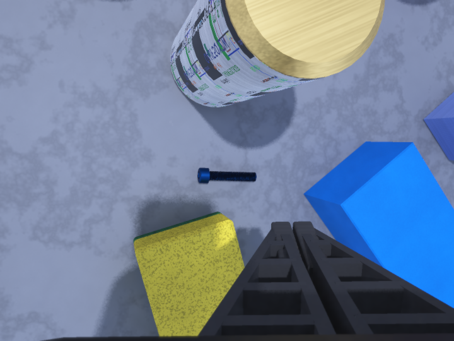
[INFO] fingertip offset to the sponge at pixel column 188, row 271: 0.044 meters left, 0.055 meters down, 0.066 meters forward.
[INFO] the can separation from fingertips: 0.064 meters.
[INFO] Gripper-view vertical move to the point at column 424, row 255: Down.
[INFO] camera depth of the block at pixel column 391, row 214: 0.236 meters.
[INFO] the bolt distance to camera: 0.252 meters.
[INFO] camera range to the point at column 130, row 165: 0.245 meters.
[INFO] end effector centering move for the point at column 436, row 57: 0.121 meters right, 0.054 meters up.
